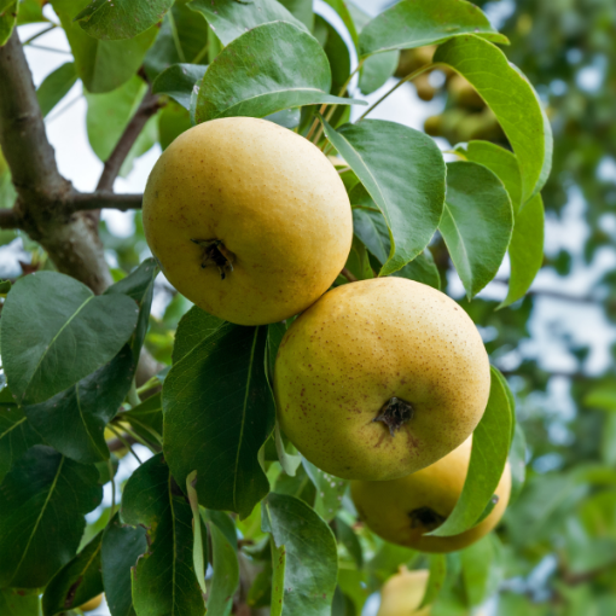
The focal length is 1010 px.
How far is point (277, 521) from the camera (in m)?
0.384
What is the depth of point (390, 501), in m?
0.423
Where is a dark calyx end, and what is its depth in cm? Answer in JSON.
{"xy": [395, 414], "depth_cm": 32.3}
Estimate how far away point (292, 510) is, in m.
0.387
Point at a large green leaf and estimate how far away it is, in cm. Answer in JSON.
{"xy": [219, 416], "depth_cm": 34.9}
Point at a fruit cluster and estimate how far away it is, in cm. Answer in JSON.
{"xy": [343, 338], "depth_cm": 31.3}
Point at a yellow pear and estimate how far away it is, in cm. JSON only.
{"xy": [381, 379], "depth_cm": 31.3}
